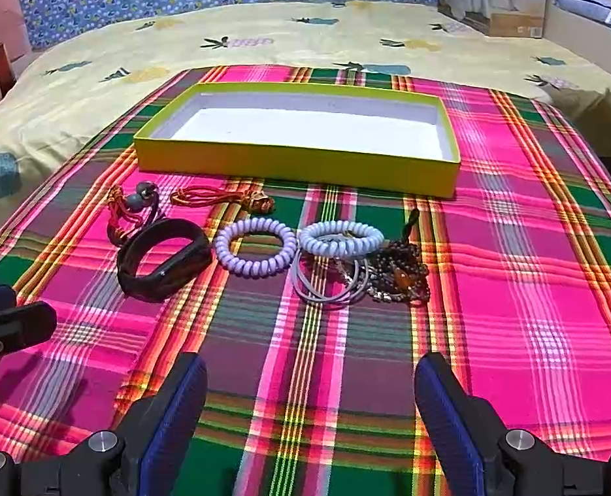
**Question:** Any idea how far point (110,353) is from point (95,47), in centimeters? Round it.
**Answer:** My estimate is 127 centimeters.

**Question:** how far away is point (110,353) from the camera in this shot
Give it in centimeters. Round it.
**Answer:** 20 centimeters, roughly.

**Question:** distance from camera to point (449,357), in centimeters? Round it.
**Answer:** Around 20 centimeters.

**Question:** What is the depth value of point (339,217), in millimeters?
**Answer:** Its depth is about 293 millimeters.

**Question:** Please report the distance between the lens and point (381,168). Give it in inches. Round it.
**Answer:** Maybe 12 inches.

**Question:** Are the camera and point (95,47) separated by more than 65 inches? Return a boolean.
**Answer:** False

